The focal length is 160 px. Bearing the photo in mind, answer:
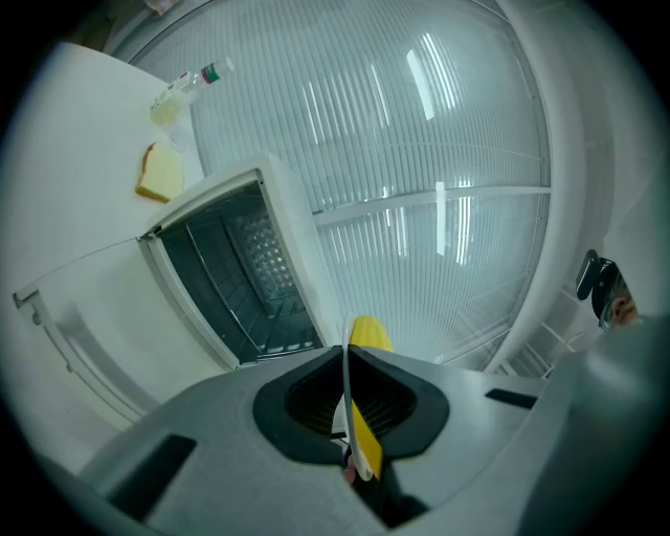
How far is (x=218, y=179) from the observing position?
5.68 inches

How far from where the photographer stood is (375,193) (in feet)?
1.346

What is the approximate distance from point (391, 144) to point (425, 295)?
1.806 ft

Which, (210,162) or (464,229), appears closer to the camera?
(210,162)

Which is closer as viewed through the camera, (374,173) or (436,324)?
(374,173)

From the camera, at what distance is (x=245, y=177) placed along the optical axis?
14.9cm

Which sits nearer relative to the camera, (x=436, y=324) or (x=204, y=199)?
(x=204, y=199)

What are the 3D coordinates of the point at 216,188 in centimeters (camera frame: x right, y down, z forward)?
(-14.7, -9.5, 14.9)

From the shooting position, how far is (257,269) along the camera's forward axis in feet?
1.462

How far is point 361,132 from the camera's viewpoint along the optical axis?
0.335 meters

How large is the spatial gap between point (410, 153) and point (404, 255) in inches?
12.47

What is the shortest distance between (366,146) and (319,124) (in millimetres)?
135

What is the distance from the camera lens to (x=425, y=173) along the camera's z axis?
1.278 ft

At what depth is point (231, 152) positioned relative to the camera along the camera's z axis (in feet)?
1.062

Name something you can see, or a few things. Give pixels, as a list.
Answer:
- corn (369, 336)

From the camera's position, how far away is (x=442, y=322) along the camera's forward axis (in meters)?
0.690

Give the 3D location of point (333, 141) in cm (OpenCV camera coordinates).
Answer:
(-1.5, -32.7, 34.3)

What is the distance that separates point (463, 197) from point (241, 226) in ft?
2.286
